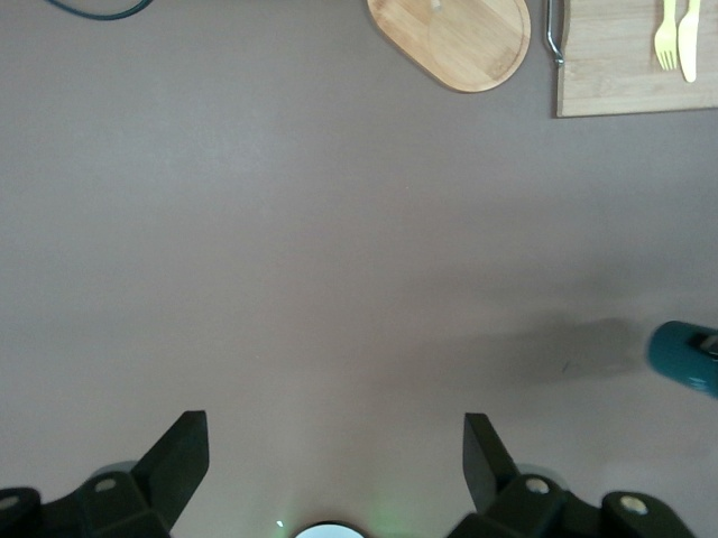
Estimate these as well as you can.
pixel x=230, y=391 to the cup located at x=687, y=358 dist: 61.3 cm
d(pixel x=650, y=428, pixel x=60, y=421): 91.7 cm
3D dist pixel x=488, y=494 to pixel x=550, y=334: 57.3 cm
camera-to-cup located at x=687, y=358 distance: 52.4 cm
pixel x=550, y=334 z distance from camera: 63.9 cm
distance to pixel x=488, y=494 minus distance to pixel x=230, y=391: -53.5 cm
